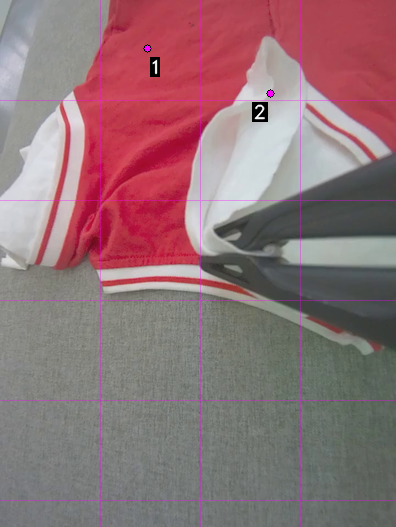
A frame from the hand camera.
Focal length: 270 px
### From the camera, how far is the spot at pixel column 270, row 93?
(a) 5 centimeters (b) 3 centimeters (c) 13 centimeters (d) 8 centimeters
c

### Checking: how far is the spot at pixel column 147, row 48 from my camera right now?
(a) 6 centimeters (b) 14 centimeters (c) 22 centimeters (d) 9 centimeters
c

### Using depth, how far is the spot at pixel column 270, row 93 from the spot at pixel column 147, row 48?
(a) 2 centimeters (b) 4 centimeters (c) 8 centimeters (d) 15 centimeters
d

